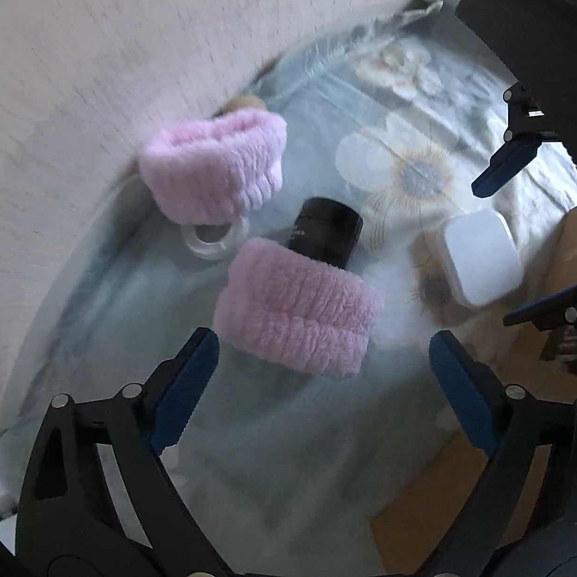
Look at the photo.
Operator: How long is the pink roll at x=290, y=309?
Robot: 6.9 centimetres
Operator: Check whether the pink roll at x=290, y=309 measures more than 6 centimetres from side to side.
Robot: No
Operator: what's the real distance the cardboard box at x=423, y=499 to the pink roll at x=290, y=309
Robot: 13.3 centimetres
